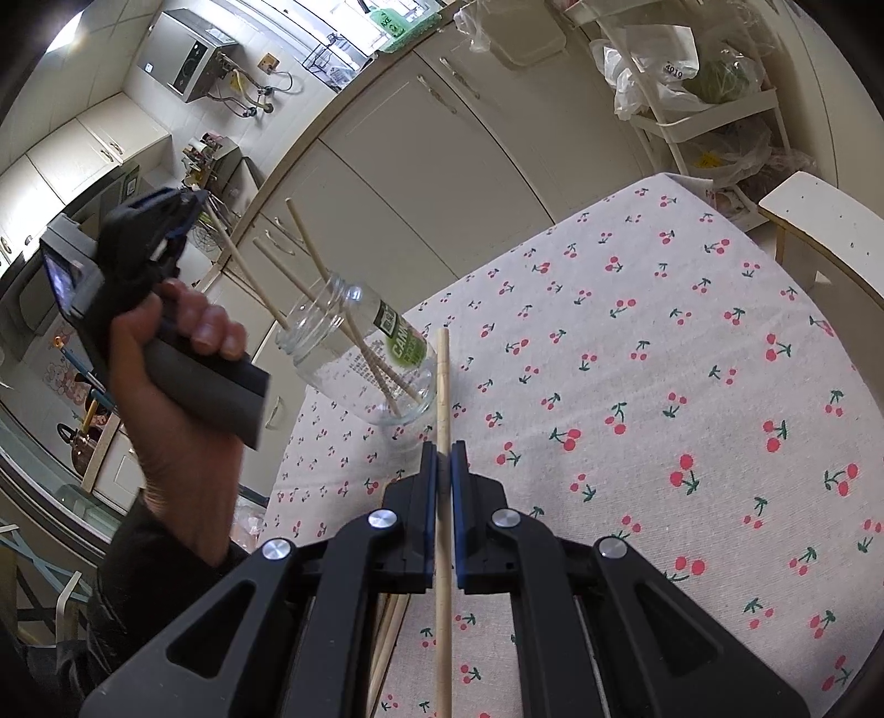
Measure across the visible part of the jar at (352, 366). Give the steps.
Real span: about 8.2 cm
Edge pixels: (327, 396), (398, 314)
Span in the image = sqrt((398 - 327)^2 + (396 - 314)^2) = 108 px
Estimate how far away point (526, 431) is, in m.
0.20
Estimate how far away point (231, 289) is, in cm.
122.0
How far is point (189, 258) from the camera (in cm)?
153.2
